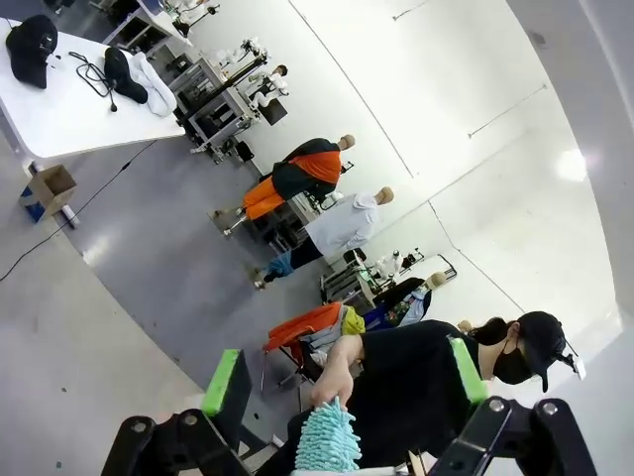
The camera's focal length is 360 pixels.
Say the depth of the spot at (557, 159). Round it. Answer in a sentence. The range from the camera to the spot at (557, 159) is 221 inches.
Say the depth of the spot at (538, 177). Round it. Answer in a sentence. The range from the camera to the spot at (538, 177) is 230 inches.
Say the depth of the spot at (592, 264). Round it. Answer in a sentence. The range from the camera to the spot at (592, 264) is 149 inches.
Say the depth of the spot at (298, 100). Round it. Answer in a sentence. The range from the camera to the spot at (298, 100) is 221 inches.
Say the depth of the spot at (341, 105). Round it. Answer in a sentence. The range from the camera to the spot at (341, 105) is 221 inches.
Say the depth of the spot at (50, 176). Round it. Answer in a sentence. The range from the camera to the spot at (50, 176) is 60 inches.
